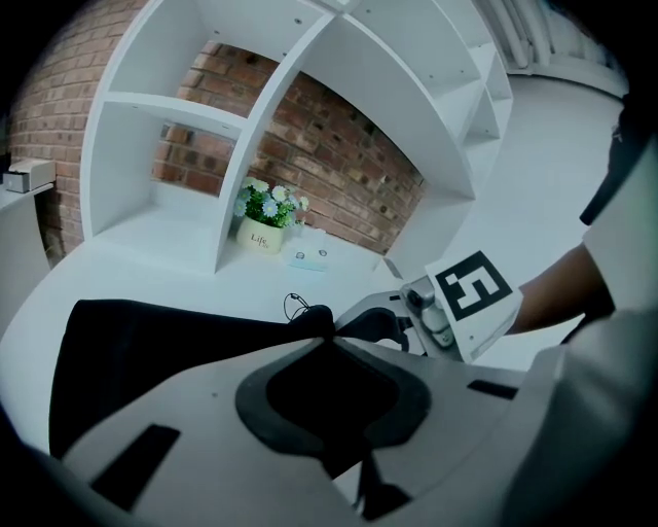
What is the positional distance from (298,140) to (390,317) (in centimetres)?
54.7

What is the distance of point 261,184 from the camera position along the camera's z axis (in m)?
0.298

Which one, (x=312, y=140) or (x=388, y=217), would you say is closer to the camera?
(x=312, y=140)

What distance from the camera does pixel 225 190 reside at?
0.624 ft

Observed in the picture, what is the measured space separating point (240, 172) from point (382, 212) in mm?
646

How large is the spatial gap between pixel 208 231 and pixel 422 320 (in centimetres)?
47.3

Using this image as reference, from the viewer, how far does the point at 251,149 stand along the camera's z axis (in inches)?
8.89

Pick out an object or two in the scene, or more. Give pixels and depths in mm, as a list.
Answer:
- red-brown brick wall [330, 135]: 443 mm

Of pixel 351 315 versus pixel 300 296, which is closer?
pixel 351 315

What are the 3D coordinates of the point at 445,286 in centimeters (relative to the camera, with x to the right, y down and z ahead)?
(10.3, 2.2, 11.7)

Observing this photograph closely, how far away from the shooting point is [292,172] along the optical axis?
474mm

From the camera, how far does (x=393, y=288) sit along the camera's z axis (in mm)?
622

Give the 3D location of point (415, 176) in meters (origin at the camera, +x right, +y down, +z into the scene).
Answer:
(0.433, -0.422, 0.656)

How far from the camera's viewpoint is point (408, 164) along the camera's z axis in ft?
1.984

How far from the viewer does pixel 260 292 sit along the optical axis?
10.98 inches

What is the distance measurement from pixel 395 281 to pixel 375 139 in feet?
1.887

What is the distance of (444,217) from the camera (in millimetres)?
559

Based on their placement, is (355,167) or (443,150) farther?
(355,167)
